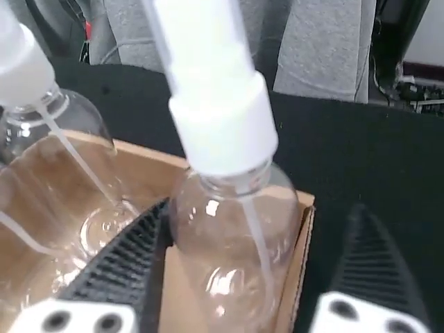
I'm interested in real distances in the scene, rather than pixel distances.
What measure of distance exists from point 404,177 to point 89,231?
8.14 inches

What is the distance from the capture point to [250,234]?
0.095m

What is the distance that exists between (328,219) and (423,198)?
6.3cm

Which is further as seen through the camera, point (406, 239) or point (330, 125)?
point (330, 125)

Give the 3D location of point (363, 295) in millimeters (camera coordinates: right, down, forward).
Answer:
(35, 32, 76)

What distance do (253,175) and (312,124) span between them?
18.8 centimetres

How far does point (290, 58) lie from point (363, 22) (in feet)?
0.298

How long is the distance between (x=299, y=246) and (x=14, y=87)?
0.432 feet

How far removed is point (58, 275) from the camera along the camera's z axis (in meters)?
0.177

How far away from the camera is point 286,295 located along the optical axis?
5.29 inches

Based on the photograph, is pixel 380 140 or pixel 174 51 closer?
pixel 174 51

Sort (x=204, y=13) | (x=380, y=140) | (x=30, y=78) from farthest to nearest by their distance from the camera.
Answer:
(x=380, y=140), (x=30, y=78), (x=204, y=13)

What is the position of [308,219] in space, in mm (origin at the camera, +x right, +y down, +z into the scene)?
(42, 26, 144)

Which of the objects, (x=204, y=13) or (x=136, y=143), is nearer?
(x=204, y=13)

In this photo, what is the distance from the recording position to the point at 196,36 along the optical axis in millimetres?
64

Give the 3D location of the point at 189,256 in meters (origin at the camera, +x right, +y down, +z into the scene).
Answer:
(-0.009, 0.031, 0.106)

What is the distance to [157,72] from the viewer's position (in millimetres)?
313

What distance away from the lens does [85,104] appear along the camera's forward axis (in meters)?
0.144

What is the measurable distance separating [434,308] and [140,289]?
0.155 metres

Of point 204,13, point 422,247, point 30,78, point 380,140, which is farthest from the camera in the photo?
point 380,140

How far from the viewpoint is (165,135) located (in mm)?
255

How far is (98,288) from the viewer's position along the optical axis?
81 mm

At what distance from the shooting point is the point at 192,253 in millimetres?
104
